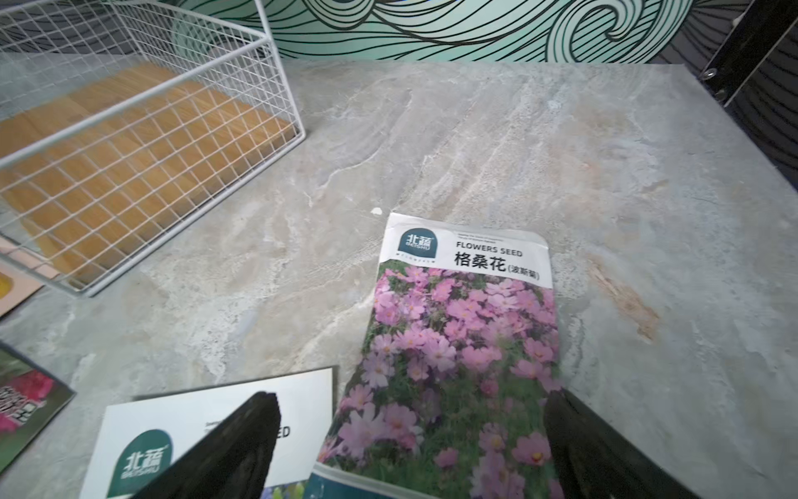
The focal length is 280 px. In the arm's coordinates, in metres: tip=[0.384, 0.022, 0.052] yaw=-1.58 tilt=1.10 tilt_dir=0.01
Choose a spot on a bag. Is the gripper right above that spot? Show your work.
Bag: pixel (439, 430)
Where the gripper would land: (411, 423)
Offset right in the picture ~ 0.013 m
Offset up in the picture ~ -0.003 m
Picture right, in the arm's axes = (cos(yaw), sin(yaw)) = (cos(-1.58), sin(-1.58)) = (-0.009, -1.000)
Picture up, in the arm's axes = (-sin(yaw), cos(yaw)) = (1.000, -0.009)
Move = offset right * picture right + offset up * picture up = 0.013 * (-0.009, -1.000) + (-0.003) * (1.000, -0.009) = (-0.003, -0.013) m
Goal = tip + move = (0.384, 0.022) + (-0.003, -0.013) = (0.381, 0.009) m
Length of the move = sqrt((-0.003)**2 + (-0.013)**2) = 0.013 m
Lined up (within 0.02 m)? 0.013 < 0.02, so yes
